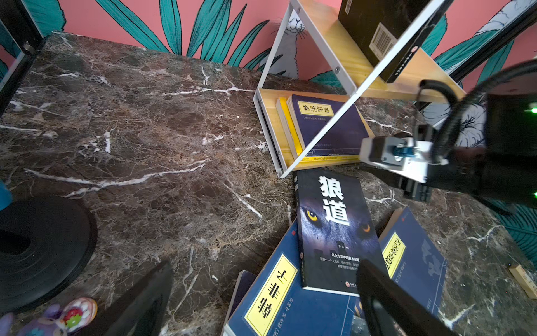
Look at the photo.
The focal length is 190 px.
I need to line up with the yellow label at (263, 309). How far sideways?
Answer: Right by 3 mm.
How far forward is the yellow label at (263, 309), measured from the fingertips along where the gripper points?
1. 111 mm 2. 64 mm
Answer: 2.
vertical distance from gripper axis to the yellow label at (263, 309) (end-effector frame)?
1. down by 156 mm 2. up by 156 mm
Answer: 1.
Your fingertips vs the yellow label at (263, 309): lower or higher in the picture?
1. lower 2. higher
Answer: 2.
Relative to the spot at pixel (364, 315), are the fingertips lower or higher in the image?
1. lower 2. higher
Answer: 2.
